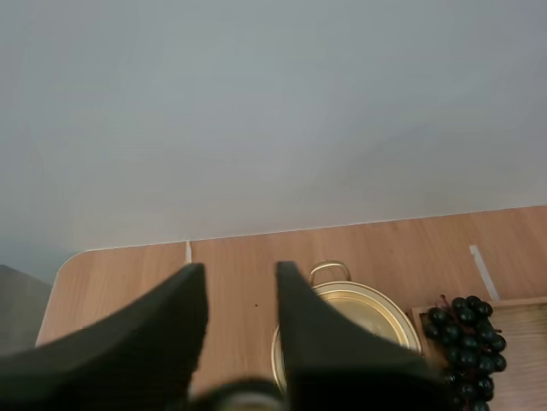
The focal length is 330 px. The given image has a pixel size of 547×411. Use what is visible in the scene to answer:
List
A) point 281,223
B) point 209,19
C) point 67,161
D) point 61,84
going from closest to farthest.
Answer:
point 209,19 < point 61,84 < point 67,161 < point 281,223

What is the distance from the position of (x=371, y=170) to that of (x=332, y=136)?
93 millimetres

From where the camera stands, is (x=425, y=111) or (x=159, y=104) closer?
(x=159, y=104)

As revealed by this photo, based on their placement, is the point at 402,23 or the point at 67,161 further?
the point at 67,161

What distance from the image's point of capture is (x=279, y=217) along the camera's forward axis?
52.1 centimetres

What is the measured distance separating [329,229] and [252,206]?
0.481 feet

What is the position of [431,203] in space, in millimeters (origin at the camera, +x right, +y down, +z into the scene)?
(238, -2, 520)

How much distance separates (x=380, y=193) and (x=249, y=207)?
0.632ft

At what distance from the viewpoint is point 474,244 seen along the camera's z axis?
0.525m

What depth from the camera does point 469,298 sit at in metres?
0.441

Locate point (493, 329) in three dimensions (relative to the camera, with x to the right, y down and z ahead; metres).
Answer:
(0.253, 0.147, 0.388)

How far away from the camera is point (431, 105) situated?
1.139 feet

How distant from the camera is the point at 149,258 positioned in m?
0.551

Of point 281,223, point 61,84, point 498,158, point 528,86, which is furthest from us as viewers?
point 281,223

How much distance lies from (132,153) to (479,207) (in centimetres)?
53.0

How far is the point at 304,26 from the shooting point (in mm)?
263

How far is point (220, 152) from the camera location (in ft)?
1.258

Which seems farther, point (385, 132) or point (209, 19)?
point (385, 132)

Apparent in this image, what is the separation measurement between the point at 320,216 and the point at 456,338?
0.245 meters

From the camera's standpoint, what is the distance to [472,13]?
0.264 meters

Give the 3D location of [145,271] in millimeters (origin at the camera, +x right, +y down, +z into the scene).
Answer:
(-217, 109, 538)

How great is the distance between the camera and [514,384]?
410mm

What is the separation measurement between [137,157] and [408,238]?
1.376ft
